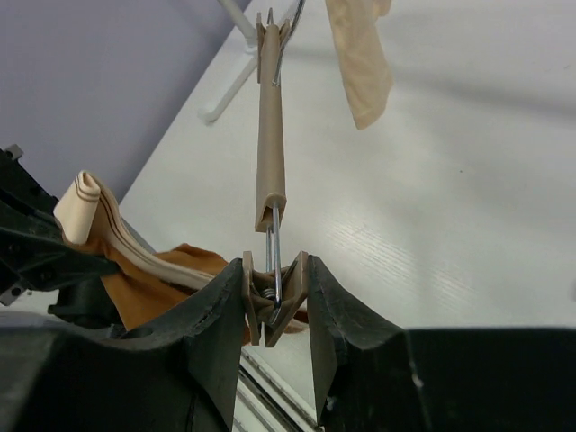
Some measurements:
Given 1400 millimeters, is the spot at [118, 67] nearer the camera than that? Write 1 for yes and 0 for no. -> 1
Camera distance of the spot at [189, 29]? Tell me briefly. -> Around 756 millimeters.
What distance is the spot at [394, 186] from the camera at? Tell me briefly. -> About 465 millimeters.
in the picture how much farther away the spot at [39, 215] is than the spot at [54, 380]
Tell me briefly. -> The spot at [39, 215] is 214 millimeters farther back.
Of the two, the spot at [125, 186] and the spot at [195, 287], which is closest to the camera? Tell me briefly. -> The closer one is the spot at [195, 287].
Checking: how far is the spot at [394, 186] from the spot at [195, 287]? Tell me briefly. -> Estimated: 305 millimeters.
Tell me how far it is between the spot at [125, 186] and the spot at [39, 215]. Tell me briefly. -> Looks like 602 millimeters.
